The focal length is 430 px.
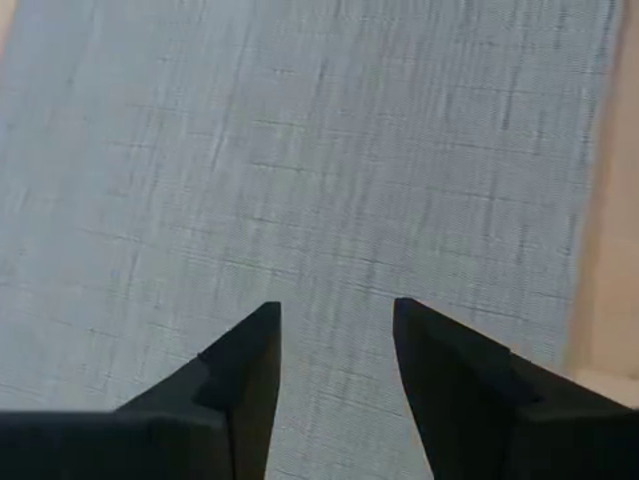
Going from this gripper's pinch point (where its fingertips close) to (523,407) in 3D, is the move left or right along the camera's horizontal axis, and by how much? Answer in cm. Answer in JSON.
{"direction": "right", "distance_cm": 2.2}

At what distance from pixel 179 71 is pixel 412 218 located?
16.2 cm

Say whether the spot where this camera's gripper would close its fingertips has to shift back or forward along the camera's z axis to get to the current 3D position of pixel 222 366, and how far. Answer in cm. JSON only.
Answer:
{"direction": "back", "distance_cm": 4.2}

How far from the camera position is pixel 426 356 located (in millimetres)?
84

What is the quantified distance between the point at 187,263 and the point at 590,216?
203mm

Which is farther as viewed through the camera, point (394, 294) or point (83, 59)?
point (83, 59)

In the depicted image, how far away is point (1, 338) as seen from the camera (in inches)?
9.75

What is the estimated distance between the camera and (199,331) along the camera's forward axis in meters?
0.228

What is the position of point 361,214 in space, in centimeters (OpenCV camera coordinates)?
(2.1, -1.3, 22.3)

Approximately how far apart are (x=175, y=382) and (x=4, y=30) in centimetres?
33.5

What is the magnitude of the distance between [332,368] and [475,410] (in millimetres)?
152

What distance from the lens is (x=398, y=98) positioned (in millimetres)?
228

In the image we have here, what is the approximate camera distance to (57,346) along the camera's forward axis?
0.241 metres

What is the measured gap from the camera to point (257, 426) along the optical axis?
0.074m

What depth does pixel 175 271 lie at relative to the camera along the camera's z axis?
0.772ft

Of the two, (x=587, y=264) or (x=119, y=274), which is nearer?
(x=587, y=264)

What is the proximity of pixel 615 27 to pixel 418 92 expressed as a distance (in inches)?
3.83

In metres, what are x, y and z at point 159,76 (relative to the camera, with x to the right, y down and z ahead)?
(-0.097, -0.099, 0.256)

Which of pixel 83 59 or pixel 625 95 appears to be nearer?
pixel 625 95

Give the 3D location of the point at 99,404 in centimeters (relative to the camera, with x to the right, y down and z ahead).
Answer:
(-12.3, 9.1, 23.1)

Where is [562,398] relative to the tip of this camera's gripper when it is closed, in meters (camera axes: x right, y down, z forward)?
(0.028, 0.002, -0.050)

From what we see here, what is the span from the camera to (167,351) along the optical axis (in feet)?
0.752

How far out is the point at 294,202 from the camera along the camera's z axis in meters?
0.230

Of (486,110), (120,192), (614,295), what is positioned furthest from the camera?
(120,192)

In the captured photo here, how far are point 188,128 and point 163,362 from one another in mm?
132

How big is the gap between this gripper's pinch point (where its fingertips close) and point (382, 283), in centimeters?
10.9

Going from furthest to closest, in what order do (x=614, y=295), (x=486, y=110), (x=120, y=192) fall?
(x=120, y=192) → (x=486, y=110) → (x=614, y=295)
